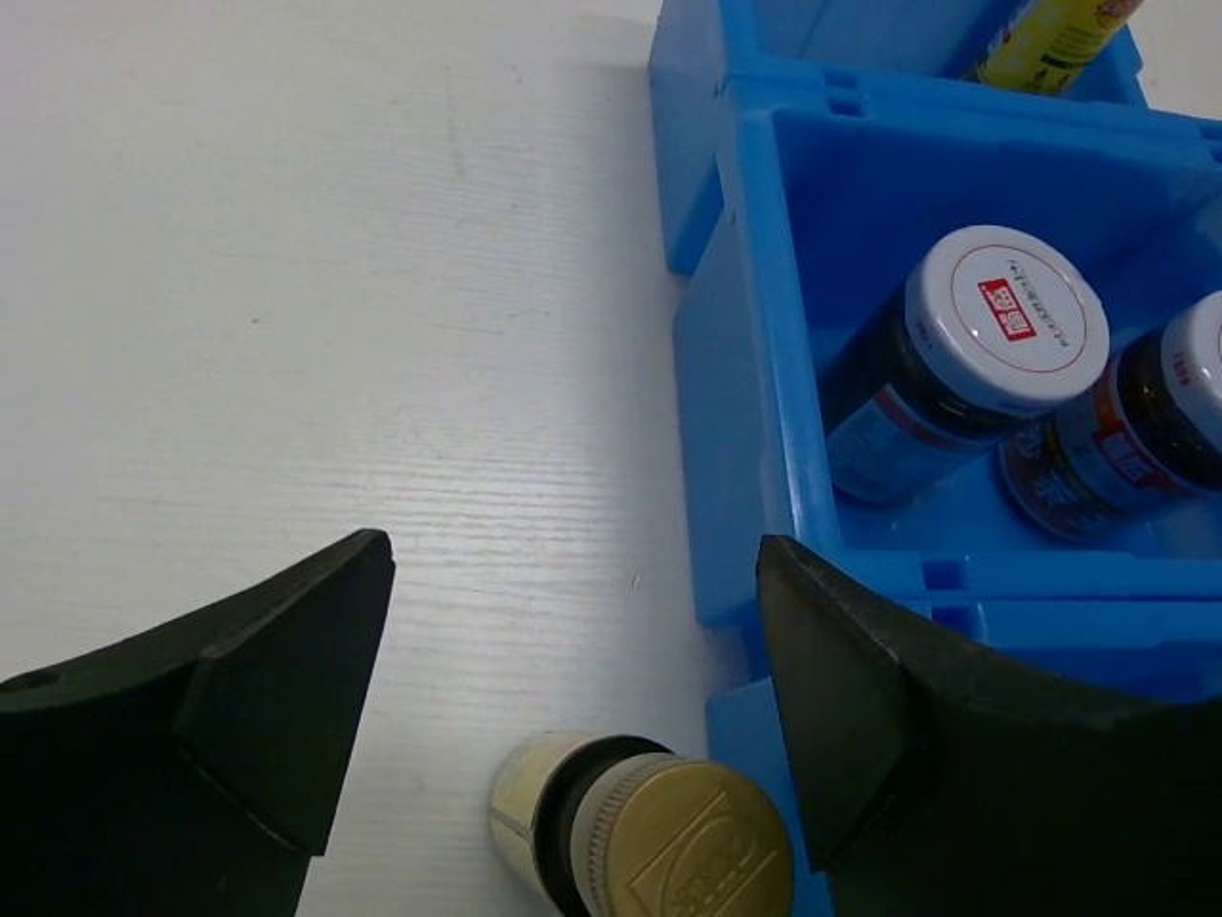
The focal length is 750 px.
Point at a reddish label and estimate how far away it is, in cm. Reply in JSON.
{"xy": [1016, 325], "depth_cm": 21.7}
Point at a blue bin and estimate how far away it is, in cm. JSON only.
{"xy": [1156, 650], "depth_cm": 17.9}
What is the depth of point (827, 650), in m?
0.100
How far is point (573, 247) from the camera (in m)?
0.321
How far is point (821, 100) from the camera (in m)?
0.219
